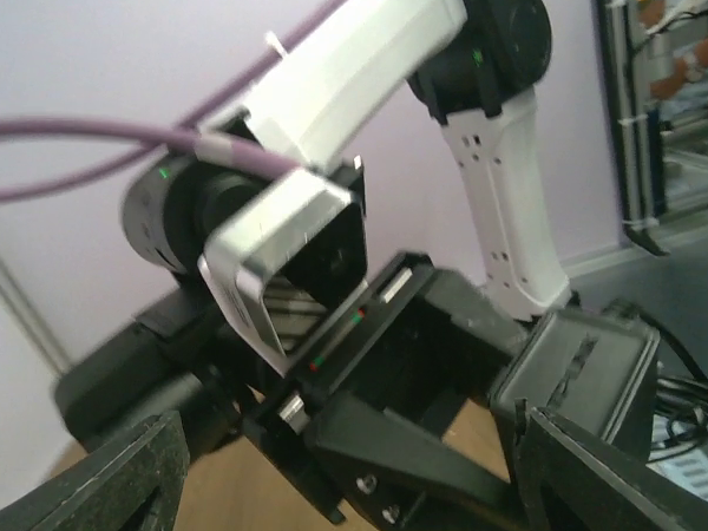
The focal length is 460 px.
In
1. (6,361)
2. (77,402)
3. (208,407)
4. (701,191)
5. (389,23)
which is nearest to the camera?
(77,402)

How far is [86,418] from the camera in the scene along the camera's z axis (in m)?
0.182

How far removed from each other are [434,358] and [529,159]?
0.786 ft

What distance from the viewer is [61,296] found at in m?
0.780

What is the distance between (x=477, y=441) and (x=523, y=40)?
0.391 meters

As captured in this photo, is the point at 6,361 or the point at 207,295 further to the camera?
the point at 6,361

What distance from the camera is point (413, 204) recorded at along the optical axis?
0.732 m

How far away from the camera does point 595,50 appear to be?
0.649 m

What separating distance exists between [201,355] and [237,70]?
54.4cm

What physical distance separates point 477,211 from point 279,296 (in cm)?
29.5

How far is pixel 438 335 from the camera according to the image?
0.584 ft

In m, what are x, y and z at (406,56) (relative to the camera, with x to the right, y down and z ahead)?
(0.031, -0.123, 0.275)

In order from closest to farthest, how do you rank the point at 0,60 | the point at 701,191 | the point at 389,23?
the point at 389,23, the point at 0,60, the point at 701,191

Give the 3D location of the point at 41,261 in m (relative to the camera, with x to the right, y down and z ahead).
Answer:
(-0.519, -0.007, 0.754)

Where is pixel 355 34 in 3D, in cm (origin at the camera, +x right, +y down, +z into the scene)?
(0.1, -12.4, 25.1)

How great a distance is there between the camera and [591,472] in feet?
0.215

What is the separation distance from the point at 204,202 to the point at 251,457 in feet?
1.629

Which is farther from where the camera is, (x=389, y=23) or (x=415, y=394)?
(x=389, y=23)

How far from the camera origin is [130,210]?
222 millimetres

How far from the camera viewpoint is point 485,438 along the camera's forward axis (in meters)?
0.502

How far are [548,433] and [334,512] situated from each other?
0.126 m

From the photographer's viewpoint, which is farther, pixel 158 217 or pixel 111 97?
pixel 111 97

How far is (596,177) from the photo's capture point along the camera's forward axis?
722 mm
